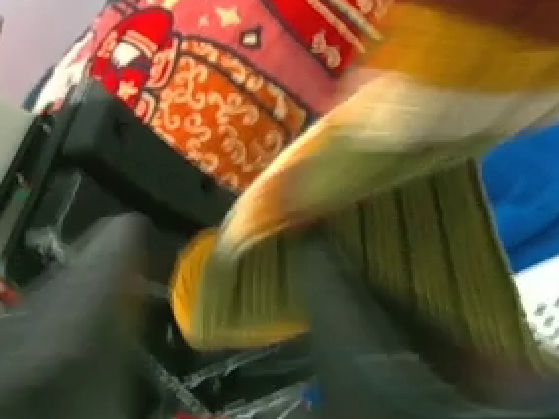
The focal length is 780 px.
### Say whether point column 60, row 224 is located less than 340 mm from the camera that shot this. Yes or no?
yes

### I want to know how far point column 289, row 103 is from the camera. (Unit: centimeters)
The depth is 60.1 cm.

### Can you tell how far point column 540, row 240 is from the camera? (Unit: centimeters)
The camera is 52.3 cm from point column 540, row 240.

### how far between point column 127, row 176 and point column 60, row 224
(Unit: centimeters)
Looks like 2.4 cm.

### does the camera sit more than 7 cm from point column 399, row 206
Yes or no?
yes

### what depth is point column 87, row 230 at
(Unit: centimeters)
19.4 cm from the camera.

